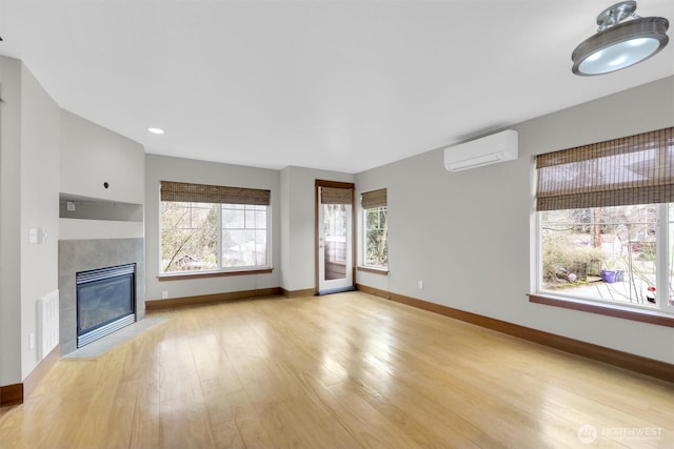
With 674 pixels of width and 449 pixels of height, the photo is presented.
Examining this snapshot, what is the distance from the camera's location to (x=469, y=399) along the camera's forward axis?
6.88 feet

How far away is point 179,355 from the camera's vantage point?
9.30 feet

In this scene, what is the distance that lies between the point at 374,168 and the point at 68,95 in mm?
4286

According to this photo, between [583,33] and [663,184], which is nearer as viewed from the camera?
[583,33]

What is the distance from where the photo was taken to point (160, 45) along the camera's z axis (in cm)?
185

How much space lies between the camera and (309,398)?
83.4 inches

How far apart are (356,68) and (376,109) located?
2.56 ft

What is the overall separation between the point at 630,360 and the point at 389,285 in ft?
10.2

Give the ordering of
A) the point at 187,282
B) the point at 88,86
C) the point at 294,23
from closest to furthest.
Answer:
the point at 294,23 → the point at 88,86 → the point at 187,282

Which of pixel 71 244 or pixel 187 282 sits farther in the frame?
pixel 187 282

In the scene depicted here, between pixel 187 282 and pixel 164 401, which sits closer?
pixel 164 401

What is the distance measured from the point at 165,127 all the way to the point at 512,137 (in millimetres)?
3937

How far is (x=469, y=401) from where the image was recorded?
2.07 meters

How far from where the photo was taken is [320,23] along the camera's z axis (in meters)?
1.67

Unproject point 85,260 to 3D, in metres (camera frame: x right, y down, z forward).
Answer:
(-2.72, 0.39, 3.13)

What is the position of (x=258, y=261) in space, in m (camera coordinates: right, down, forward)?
(-1.50, 0.71, 5.52)

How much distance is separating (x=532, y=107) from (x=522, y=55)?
3.59 ft

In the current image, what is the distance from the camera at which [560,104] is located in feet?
9.21

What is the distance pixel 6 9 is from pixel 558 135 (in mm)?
4307

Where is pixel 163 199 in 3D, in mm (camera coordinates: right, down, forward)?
(-2749, -401, 4582)

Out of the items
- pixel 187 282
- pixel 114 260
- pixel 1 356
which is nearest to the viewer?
pixel 1 356

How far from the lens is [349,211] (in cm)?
596

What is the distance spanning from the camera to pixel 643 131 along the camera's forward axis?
243cm
